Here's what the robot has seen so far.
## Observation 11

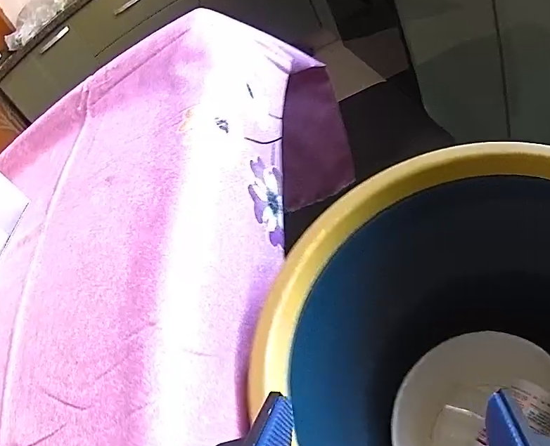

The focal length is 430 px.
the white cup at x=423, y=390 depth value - 29 centimeters
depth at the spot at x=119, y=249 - 24 centimeters
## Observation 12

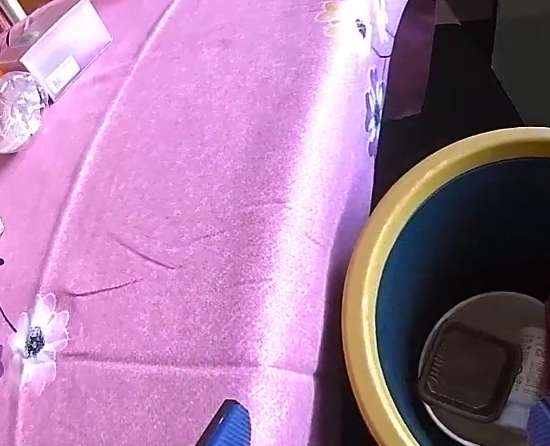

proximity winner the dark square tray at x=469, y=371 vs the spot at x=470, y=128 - the dark square tray at x=469, y=371
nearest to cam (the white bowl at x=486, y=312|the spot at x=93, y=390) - the spot at x=93, y=390
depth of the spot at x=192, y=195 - 21 centimeters
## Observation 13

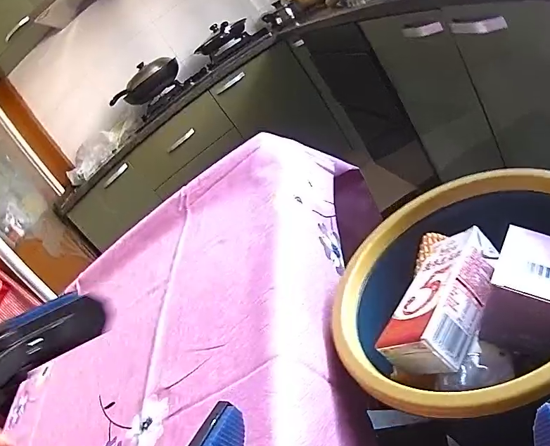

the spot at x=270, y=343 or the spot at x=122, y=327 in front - the spot at x=270, y=343
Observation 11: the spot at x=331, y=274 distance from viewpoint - 23 centimeters
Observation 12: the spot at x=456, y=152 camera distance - 23 centimeters
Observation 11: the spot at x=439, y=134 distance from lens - 110 centimeters
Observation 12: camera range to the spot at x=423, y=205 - 23 centimeters
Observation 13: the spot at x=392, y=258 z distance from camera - 37 centimeters
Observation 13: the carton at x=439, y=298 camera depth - 27 centimeters
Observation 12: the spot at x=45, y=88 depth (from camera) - 31 centimeters
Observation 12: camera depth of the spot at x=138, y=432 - 16 centimeters
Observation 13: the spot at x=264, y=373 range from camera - 26 centimeters
